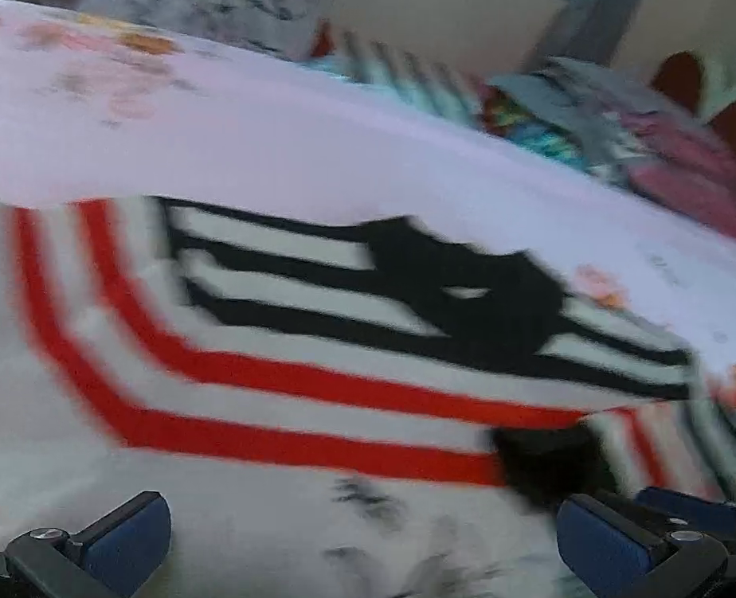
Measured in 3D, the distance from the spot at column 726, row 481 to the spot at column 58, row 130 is 19 inches.
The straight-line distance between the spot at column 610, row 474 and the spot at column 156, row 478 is 9 inches.
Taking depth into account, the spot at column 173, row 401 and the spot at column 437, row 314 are 7 inches apart.
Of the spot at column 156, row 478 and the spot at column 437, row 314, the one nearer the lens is the spot at column 156, row 478.
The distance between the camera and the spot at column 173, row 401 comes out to 9 inches.
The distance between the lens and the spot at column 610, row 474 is 11 inches.
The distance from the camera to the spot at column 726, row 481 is 13 inches.
